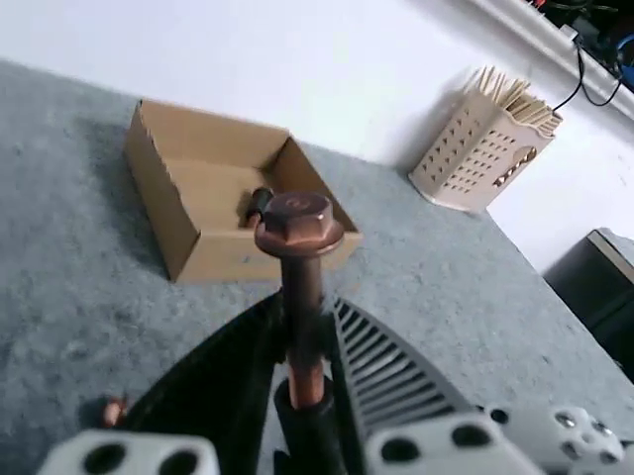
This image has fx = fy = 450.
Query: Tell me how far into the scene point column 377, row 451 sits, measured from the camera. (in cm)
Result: Around 7.5 cm
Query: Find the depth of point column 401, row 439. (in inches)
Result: Around 3.1 in
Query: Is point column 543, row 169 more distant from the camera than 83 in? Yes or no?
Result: No
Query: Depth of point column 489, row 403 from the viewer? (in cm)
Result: Around 38.6 cm
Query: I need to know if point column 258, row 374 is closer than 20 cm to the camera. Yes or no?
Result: Yes
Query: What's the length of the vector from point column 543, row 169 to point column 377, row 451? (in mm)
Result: Around 957 mm
